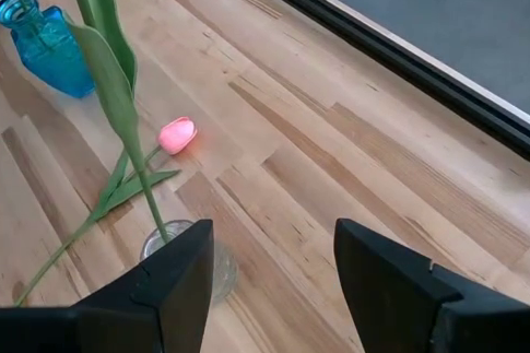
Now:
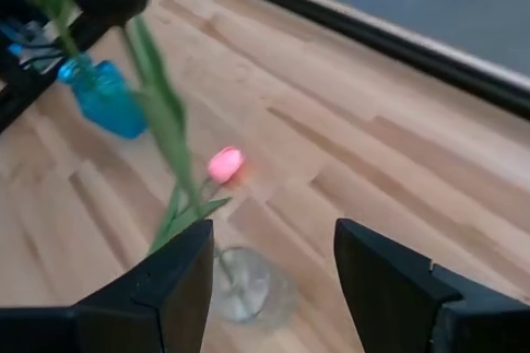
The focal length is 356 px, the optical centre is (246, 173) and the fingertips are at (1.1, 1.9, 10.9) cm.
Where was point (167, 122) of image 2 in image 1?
[115, 78]
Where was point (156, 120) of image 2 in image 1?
[103, 74]
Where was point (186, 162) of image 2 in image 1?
[133, 125]
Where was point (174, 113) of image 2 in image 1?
[123, 66]
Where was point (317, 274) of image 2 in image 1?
[258, 253]
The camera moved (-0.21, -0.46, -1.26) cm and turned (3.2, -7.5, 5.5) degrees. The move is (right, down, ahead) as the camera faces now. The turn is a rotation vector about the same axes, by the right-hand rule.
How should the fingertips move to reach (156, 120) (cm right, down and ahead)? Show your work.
In image 1: (103, 74)
Lens distortion: small, but there's too little parallax to triangulate reliably
Depth ≈ 17.2 cm
Right of the camera = (x - centre x) * depth / focal length = (156 - 246) * 17.2 / 356 = -4.3 cm
Down from the camera = (y - centre y) * depth / focal length = (120 - 173) * 17.2 / 356 = -2.6 cm
Offset = (right, down, depth) - fingertips = (-4.3, -2.6, 17.2) - (1.1, 1.9, 10.9) = (-5.4, -4.5, 6.3) cm
If I closed now, would that point be between the fingertips? no
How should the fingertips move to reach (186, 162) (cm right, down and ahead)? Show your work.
In image 1: (133, 125)
Lens distortion: small
Without the rotation = (133, 125) rotated by (-3.2, 7.5, -5.5) degrees = (180, 155)
Parallax in y = 155 - 162 = -7 px, too small to triangulate
Depth ≈ 20.0 cm
Right of the camera = (x - centre x) * depth / focal length = (186 - 246) * 20.0 / 356 = -3.4 cm
Down from the camera = (y - centre y) * depth / focal length = (162 - 173) * 20.0 / 356 = -0.6 cm
Offset = (right, down, depth) - fingertips = (-3.4, -0.6, 20.0) - (1.1, 1.9, 10.9) = (-4.5, -2.5, 9.1) cm
If I closed now, would that point be between the fingertips? no
